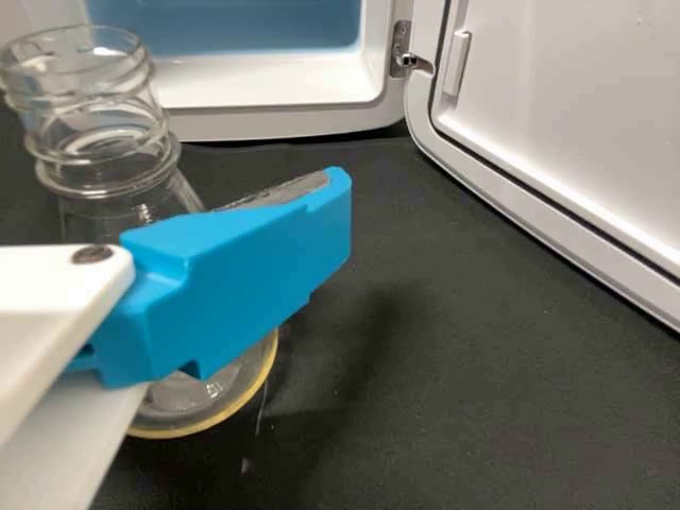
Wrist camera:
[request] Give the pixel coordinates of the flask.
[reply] x=90, y=96
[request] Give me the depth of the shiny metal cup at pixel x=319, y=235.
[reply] This photo doesn't show any shiny metal cup.
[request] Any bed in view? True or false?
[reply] False.
